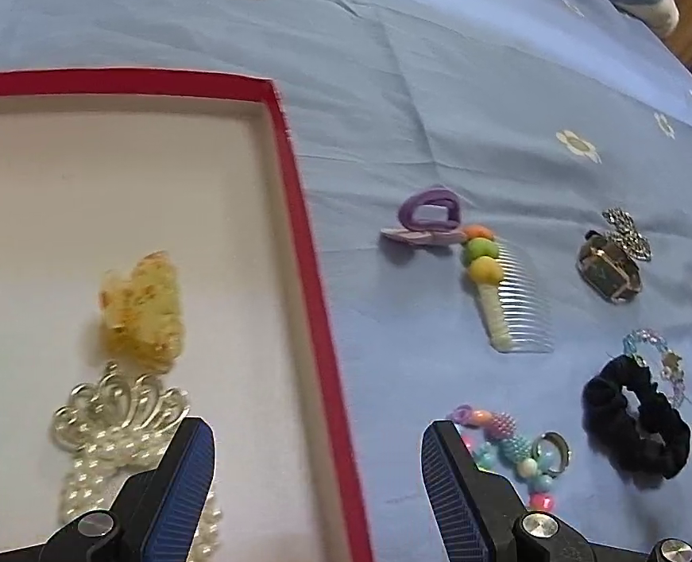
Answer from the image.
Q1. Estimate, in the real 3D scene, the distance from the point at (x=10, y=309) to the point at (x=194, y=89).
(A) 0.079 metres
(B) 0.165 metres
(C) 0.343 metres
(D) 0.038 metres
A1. B

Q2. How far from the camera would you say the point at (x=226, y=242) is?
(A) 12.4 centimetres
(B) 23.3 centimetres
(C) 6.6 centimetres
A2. B

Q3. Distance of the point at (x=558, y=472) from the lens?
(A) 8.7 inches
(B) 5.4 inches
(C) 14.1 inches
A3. A

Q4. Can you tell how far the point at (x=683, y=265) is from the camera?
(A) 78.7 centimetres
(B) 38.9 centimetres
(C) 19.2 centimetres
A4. B

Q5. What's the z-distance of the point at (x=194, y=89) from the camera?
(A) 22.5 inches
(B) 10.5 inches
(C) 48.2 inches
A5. B

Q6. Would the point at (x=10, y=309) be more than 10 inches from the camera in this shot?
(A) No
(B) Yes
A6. A

